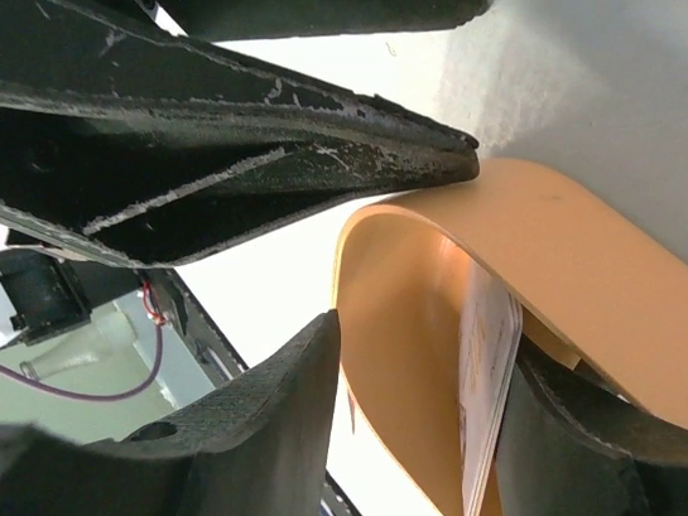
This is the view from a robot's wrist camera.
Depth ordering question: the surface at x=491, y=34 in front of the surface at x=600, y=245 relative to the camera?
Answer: no
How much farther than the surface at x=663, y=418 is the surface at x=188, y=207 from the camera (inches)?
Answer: 1.9 in
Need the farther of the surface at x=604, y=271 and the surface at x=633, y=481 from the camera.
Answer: the surface at x=604, y=271
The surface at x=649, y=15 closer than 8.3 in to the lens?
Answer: yes
